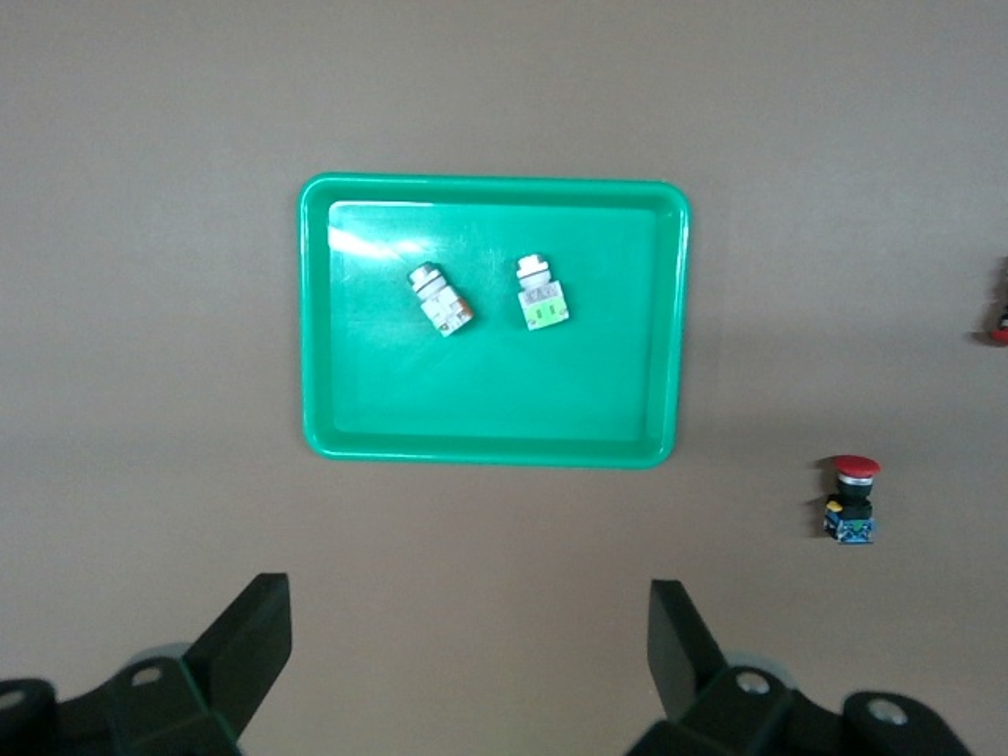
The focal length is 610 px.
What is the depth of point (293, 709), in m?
0.631
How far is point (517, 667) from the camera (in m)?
0.621
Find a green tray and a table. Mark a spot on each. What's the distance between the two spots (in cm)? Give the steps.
Green tray: at (492, 189), depth ≈ 52.3 cm
Table: at (468, 646), depth ≈ 61.8 cm
Gap in the image plane ≈ 43.4 cm
Depth gap = 61.8 - 52.3 = 9.5 cm
Distance = sqrt(gap in the image plane^2 + depth gap^2) = sqrt(43.4^2 + 9.5^2) = 44.4 cm
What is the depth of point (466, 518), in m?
0.594
